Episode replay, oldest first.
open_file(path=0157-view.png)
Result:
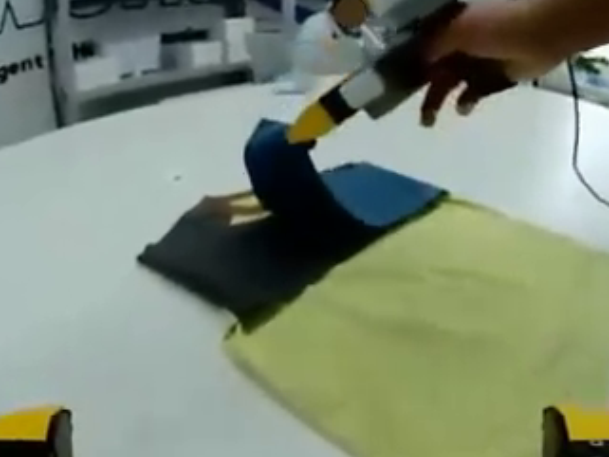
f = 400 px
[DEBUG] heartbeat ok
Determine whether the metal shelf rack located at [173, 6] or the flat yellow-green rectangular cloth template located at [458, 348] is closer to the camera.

Looks like the flat yellow-green rectangular cloth template.

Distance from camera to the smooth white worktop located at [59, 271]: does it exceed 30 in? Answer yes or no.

no

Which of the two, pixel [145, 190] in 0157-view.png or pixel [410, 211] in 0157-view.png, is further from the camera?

It's pixel [145, 190] in 0157-view.png.

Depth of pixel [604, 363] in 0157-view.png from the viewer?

Maybe 9.4 in.

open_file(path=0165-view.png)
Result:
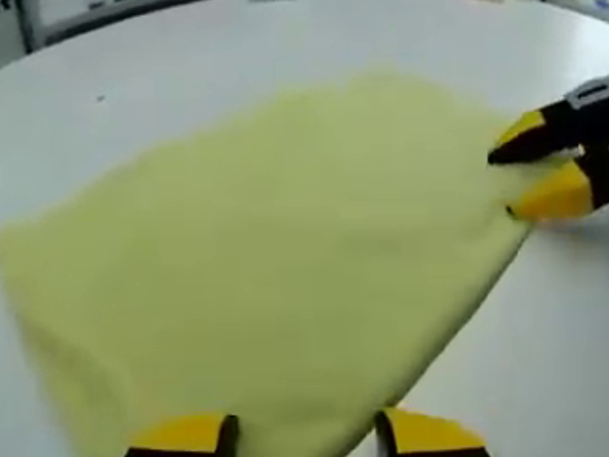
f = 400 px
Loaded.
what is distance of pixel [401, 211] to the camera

Around 8.4 in.

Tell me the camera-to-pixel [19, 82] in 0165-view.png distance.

20.5 in or so.

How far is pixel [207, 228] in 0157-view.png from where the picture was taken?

16.3 in.

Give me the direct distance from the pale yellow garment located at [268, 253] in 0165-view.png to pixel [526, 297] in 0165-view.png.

That's roughly 4.9 in.

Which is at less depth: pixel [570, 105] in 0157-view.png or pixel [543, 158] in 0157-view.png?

Pixel [543, 158] in 0157-view.png is the nearer one.

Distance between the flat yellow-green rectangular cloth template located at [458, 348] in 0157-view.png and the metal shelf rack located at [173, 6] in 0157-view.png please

About 117.3 in.

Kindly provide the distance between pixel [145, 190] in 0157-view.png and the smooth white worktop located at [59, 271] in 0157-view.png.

Around 7.8 in, point to point.

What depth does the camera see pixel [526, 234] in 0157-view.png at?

It's roughly 16.3 in from the lens.

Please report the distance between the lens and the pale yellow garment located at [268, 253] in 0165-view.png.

7.5 in from the camera.

